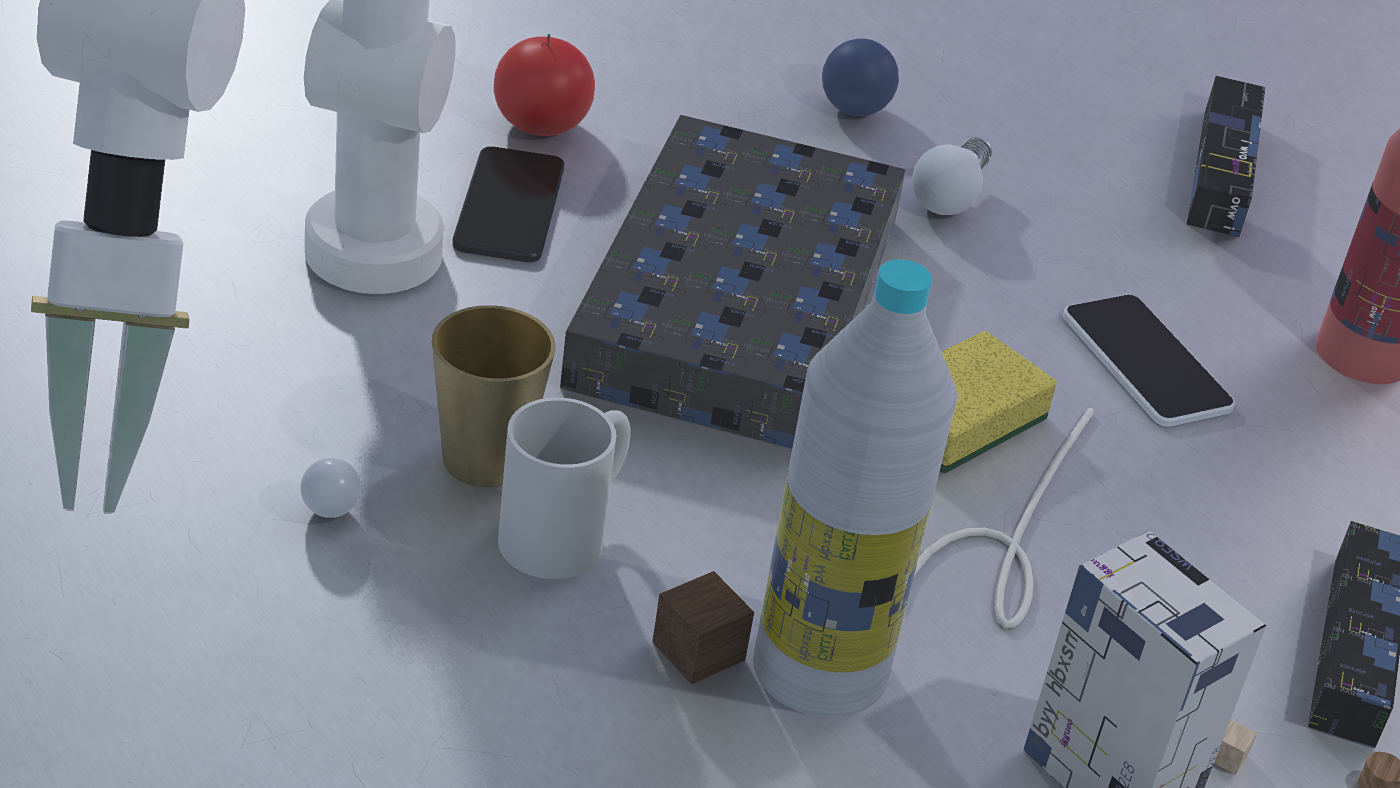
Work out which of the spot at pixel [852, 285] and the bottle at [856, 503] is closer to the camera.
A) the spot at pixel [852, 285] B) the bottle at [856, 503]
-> B
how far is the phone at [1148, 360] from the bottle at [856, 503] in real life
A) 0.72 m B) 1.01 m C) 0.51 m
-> C
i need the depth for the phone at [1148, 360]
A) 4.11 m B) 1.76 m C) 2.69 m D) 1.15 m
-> B
